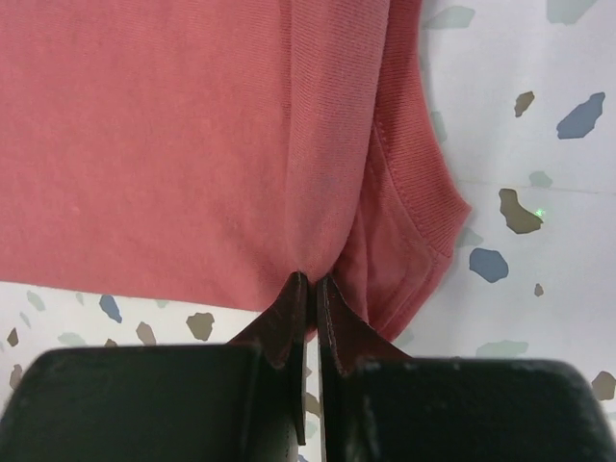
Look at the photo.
Pixel column 458, row 97 and pixel column 208, row 329: which of them is farther from the lens? Pixel column 208, row 329
I'd like the distance from the camera to pixel column 333, row 251. A rough figure will do. 0.14 meters
Find the distance between pixel column 562, row 195 and the camera. A rough figure will do. 0.13 meters
